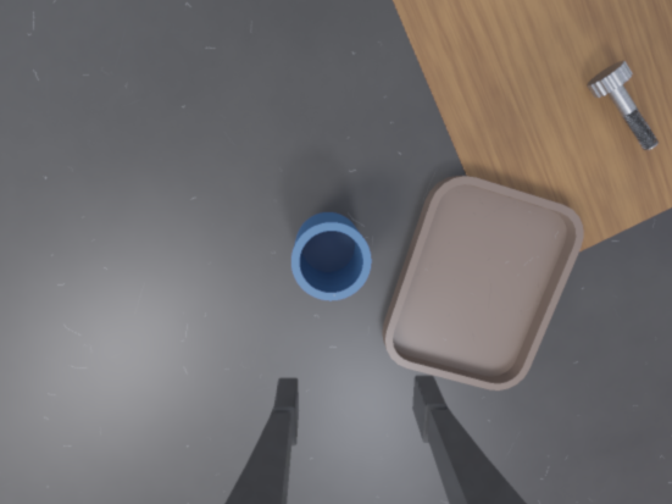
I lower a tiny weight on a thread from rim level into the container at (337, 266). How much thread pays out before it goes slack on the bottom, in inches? 2.1
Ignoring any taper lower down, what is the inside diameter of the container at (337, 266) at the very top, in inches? 1.5
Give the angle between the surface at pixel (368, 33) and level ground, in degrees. 0
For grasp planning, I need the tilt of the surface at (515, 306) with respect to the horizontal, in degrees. 0
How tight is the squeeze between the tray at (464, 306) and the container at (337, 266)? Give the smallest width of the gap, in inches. 1.4
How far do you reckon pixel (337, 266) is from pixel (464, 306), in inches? 4.1
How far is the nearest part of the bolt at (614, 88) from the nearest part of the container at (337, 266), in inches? 7.2
